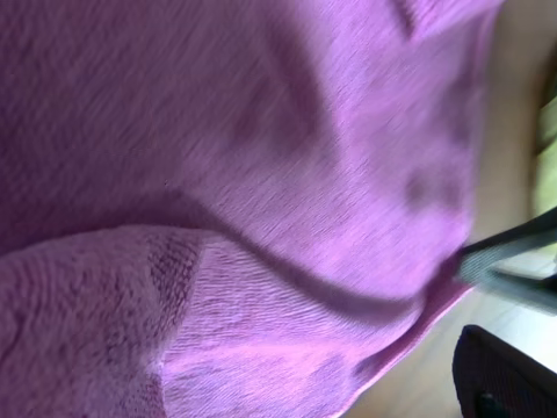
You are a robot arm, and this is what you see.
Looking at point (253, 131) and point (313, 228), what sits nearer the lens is point (253, 131).
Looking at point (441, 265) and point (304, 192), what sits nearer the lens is point (304, 192).
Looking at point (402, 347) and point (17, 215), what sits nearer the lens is point (17, 215).
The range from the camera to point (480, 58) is 217 mm.
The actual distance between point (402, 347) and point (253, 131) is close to 170 mm.
